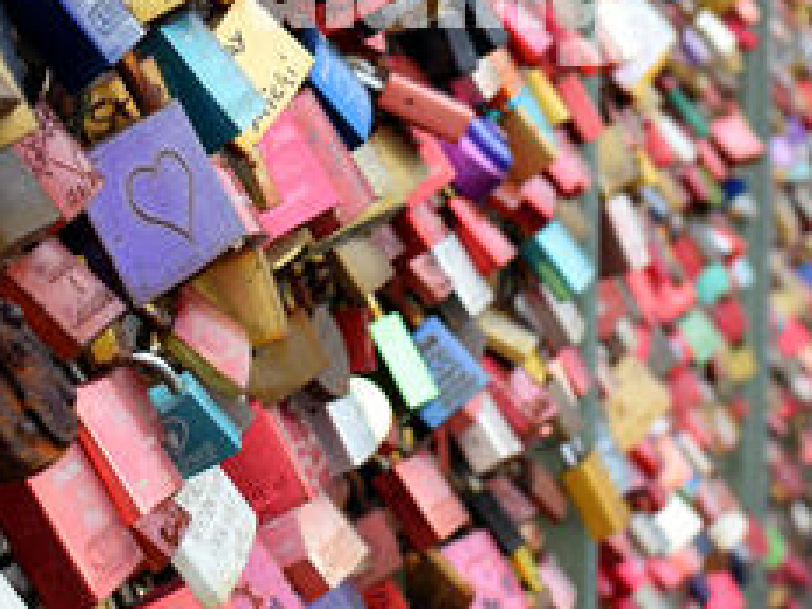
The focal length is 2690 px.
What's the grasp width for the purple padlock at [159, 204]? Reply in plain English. 4.7 centimetres
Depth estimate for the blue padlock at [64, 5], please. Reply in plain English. Approximately 66.3 centimetres.
